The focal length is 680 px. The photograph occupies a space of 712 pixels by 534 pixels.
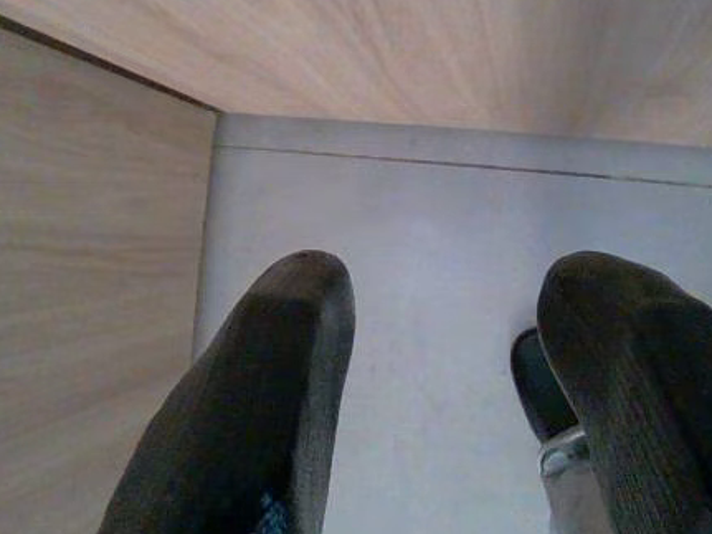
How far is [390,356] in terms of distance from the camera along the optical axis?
70.2cm

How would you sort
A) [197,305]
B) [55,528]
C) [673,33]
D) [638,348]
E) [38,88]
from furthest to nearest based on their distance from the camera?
[197,305]
[55,528]
[38,88]
[673,33]
[638,348]

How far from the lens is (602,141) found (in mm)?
633

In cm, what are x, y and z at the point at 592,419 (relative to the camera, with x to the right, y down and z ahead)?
(3.0, 1.9, 8.3)

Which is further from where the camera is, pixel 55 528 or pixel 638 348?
pixel 55 528

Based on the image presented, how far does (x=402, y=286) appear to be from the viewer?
694 mm

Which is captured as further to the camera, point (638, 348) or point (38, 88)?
point (38, 88)

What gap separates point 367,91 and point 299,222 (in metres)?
0.245

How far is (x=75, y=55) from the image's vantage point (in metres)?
0.487

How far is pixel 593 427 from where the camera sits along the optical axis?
0.272 ft

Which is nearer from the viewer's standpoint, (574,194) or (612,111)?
(612,111)

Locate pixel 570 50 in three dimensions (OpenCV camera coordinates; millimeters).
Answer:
(108, -109, 324)

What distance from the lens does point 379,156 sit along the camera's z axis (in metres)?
0.690

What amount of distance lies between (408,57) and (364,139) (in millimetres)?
314

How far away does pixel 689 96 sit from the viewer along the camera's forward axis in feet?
1.269

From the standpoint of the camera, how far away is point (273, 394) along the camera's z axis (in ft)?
0.215

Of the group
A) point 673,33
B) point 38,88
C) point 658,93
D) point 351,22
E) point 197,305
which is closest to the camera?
point 673,33

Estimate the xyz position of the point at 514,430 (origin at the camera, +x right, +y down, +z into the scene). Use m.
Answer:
(0.161, 0.165, 0.675)

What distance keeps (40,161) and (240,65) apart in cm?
15.8

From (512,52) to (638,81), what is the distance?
0.084 metres

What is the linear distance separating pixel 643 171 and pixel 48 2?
0.519 m

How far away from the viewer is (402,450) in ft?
2.317

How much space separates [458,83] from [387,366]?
1.162ft
